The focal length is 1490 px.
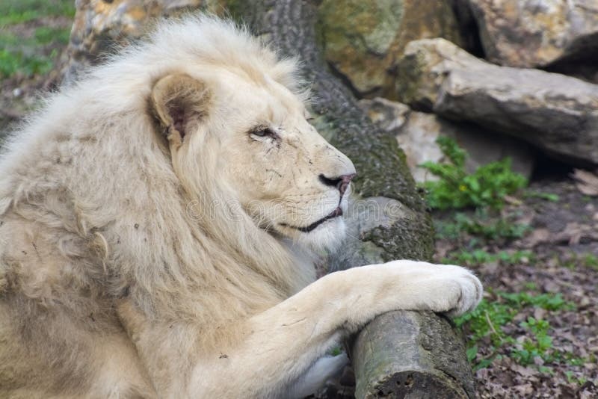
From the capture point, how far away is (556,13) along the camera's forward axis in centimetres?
1592

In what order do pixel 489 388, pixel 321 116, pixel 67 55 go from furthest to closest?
pixel 67 55
pixel 321 116
pixel 489 388

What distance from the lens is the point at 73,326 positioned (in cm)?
632

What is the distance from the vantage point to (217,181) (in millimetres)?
6648

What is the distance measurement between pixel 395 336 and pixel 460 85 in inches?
389

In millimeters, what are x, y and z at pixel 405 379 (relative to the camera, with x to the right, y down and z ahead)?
(378, 637, 5277)

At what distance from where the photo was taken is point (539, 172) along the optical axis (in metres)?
16.3

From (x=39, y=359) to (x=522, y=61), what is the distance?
1089 centimetres

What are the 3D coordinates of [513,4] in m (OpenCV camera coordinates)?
(2.33, -2.11, 16.16)

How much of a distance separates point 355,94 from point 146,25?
15.7 ft

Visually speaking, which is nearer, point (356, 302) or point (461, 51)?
point (356, 302)

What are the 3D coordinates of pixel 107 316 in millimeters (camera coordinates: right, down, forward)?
(-830, 506, 6441)

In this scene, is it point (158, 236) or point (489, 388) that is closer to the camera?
point (158, 236)

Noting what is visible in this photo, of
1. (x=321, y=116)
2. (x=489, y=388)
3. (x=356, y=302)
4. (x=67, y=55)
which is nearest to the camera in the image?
(x=356, y=302)

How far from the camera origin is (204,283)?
645 centimetres

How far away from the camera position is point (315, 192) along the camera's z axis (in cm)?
665

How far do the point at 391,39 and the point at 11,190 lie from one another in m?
10.9

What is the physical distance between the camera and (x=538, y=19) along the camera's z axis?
15.9m

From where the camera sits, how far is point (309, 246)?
270 inches

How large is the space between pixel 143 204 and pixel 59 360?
0.75m

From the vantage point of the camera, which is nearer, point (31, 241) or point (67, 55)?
point (31, 241)

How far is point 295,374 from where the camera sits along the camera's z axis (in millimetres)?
6125

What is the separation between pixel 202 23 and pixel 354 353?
2.30m
